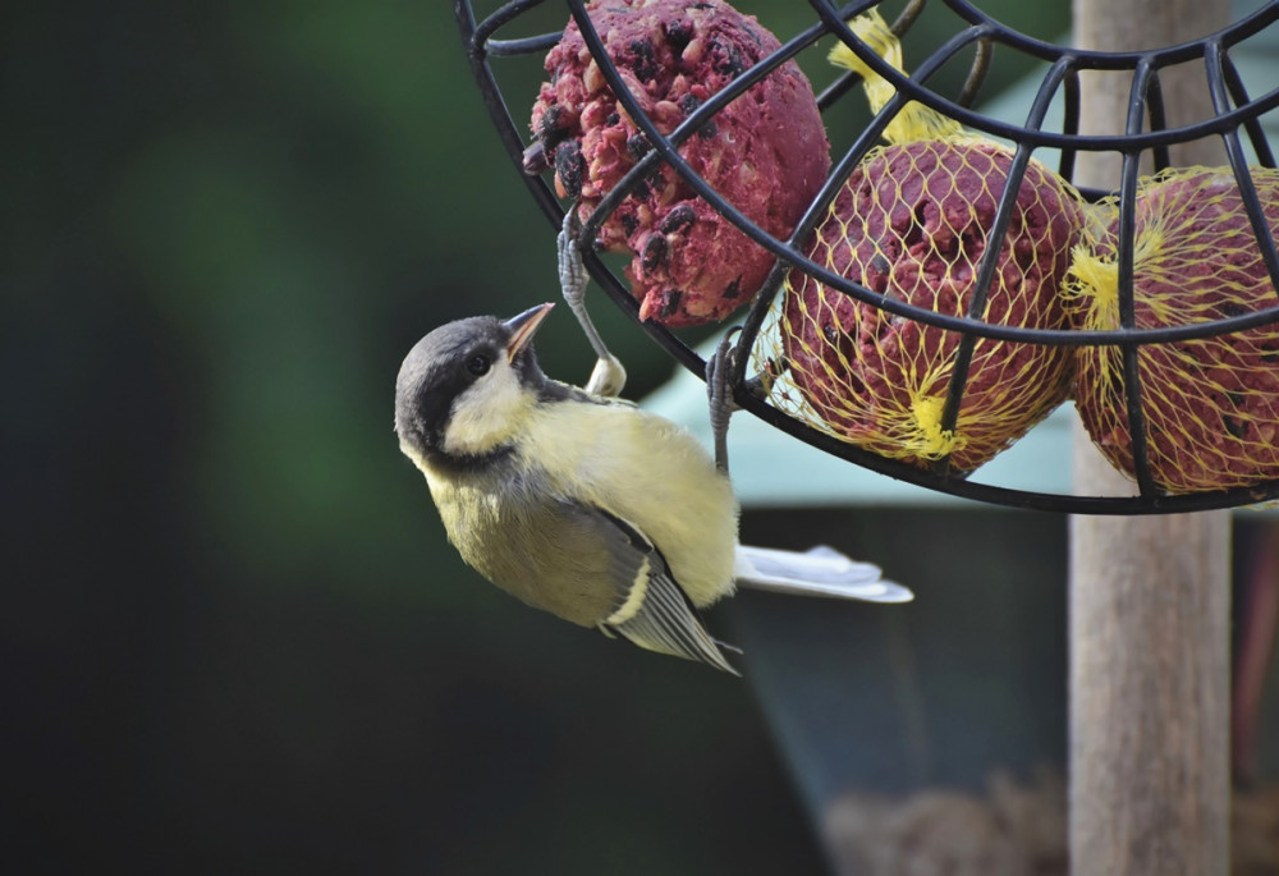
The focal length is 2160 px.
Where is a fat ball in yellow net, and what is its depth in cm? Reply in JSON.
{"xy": [938, 271], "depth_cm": 41.0}
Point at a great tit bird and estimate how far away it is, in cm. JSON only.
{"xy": [587, 496], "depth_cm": 52.7}
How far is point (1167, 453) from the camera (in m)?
0.420
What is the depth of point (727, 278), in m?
0.427
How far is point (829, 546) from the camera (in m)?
0.570
